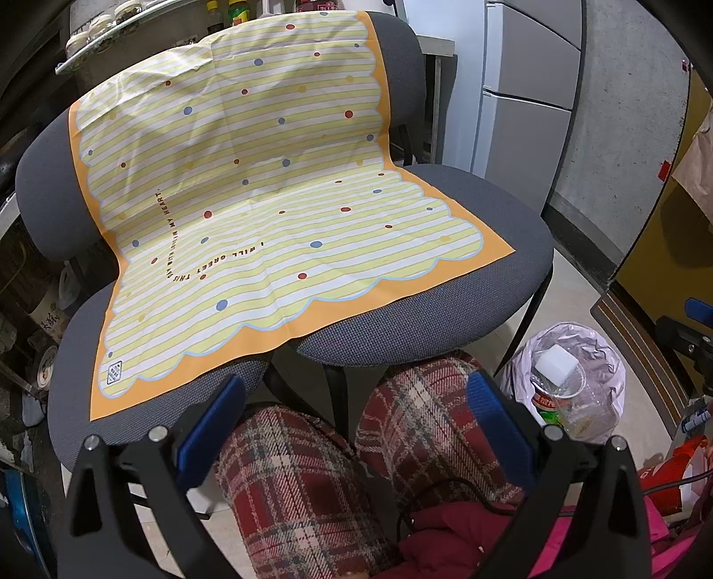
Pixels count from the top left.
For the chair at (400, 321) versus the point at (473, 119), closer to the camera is the chair at (400, 321).
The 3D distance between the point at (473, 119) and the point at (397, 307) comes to 0.645 metres.
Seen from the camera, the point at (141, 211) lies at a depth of 0.361 metres.
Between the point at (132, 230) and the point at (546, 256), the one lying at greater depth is the point at (132, 230).
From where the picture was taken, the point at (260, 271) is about 0.314 metres away.
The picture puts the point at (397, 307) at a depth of 0.272 metres.
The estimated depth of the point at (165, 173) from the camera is 0.345 metres.
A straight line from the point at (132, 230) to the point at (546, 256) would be 0.685 metres long.
